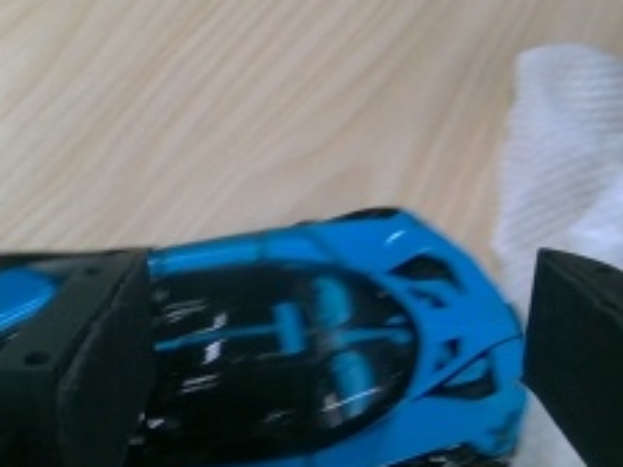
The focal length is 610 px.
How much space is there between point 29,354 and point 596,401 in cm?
7.3

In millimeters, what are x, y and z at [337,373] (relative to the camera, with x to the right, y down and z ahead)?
(5, 30, 129)

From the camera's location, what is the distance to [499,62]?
0.773 feet

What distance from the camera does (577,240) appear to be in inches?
7.07

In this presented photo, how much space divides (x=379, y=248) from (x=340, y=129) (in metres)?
0.067

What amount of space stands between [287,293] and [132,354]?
0.055 meters

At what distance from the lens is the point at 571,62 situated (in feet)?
0.695

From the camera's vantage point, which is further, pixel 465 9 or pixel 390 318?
pixel 465 9

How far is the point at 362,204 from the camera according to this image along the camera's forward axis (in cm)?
19.0

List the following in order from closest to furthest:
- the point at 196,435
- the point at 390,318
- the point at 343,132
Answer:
1. the point at 196,435
2. the point at 390,318
3. the point at 343,132

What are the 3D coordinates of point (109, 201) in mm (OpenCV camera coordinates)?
(-60, -9, 178)

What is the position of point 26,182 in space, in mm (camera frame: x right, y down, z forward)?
(-86, -15, 177)

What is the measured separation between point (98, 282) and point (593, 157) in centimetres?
16.2

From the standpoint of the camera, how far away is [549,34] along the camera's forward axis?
249mm

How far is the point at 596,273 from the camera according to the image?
0.091 meters

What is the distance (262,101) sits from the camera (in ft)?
0.682

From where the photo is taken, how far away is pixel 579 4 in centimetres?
26.3

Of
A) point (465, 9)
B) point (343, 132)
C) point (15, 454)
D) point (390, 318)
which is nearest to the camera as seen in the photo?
point (15, 454)

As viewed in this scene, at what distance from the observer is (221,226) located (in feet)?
0.584

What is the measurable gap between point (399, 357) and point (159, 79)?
130 mm

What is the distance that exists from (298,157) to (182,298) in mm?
80

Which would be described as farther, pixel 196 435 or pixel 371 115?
pixel 371 115
